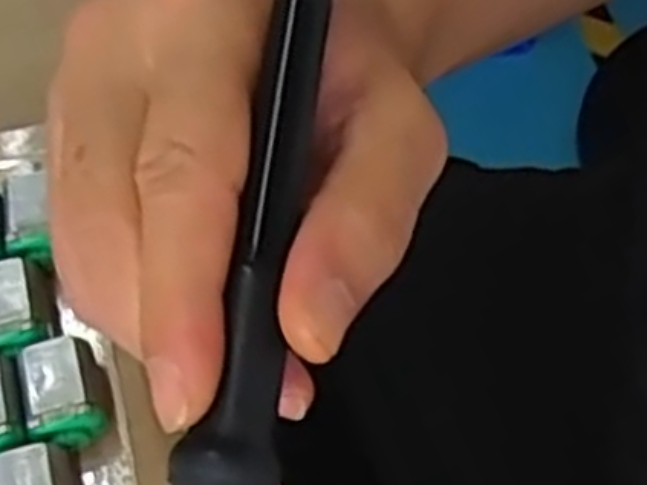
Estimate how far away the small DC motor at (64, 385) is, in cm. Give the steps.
Edges: (65, 336), (66, 446)
Physical size ≈ 2.8 cm
Apparent size = √((66 − 65)² + (446 − 336)²) = 110 px
Focal length ≈ 1080 px
Depth = focal length × physical size ÷ apparent size = 1080 × 2.8 ÷ 110 = 27.5 cm
